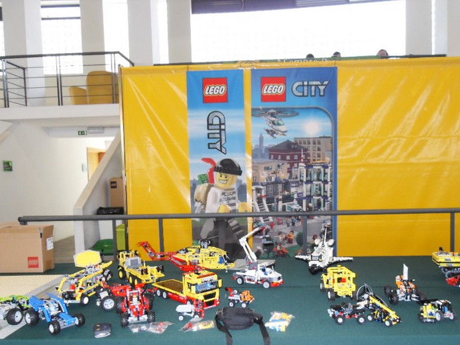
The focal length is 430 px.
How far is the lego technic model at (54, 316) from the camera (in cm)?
178.8
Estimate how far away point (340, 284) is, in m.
2.067
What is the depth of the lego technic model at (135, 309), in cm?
199.2
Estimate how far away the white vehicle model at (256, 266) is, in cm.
246.3
